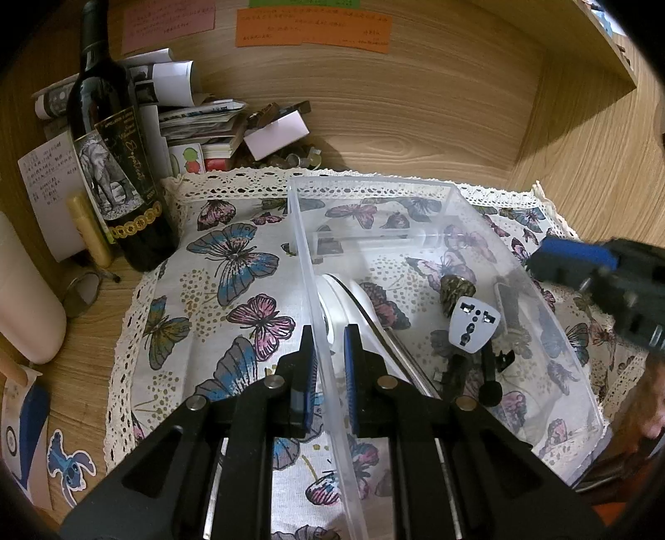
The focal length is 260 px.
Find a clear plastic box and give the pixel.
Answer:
(374, 182)

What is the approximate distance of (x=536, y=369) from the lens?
0.484ft

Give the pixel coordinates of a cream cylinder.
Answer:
(25,299)

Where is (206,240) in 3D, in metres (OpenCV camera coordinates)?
(-0.124, -0.029, 0.227)

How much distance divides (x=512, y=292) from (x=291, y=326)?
0.551 ft

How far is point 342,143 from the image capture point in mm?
310

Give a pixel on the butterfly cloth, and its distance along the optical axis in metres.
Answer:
(233, 258), 0.214 metres

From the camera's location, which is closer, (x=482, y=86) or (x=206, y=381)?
(x=206, y=381)

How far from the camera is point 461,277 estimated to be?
8.00 inches

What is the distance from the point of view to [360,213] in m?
0.22

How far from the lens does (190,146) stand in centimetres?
19.7

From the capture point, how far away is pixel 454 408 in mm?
62

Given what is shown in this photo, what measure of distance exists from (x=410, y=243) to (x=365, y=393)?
19.4 cm

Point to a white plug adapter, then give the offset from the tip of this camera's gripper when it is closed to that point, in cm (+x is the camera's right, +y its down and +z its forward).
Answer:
[474, 324], offset (9.8, 0.3, 2.3)

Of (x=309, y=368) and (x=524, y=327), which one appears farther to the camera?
(x=524, y=327)

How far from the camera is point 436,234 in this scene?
9.65 inches

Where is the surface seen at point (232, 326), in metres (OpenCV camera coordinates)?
(-0.072, 0.040, 0.170)

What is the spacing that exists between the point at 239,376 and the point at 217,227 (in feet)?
0.51

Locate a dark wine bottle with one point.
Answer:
[112,165]

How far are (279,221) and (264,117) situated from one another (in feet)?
0.39

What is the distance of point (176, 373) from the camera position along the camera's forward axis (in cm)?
13.8

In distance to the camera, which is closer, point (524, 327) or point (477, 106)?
point (524, 327)
